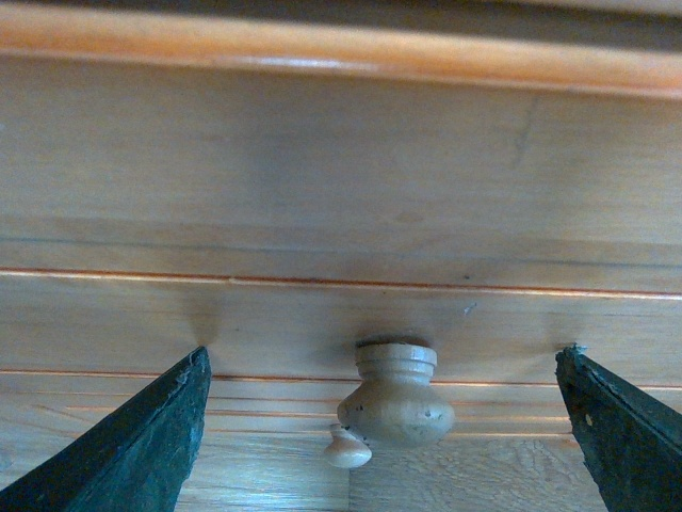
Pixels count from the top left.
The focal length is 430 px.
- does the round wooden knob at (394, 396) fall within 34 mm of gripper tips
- Yes.
